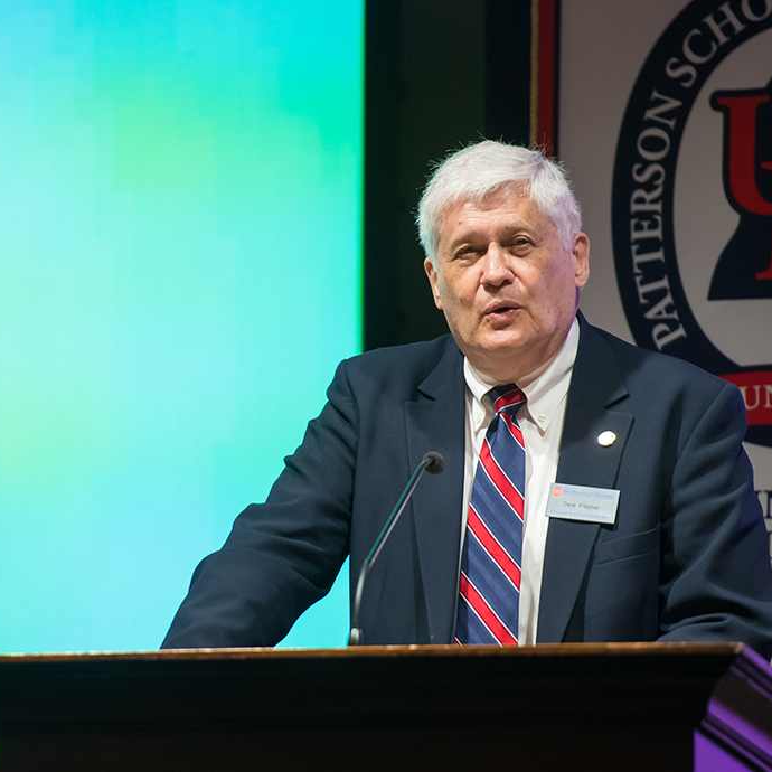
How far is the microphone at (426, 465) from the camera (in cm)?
690.0
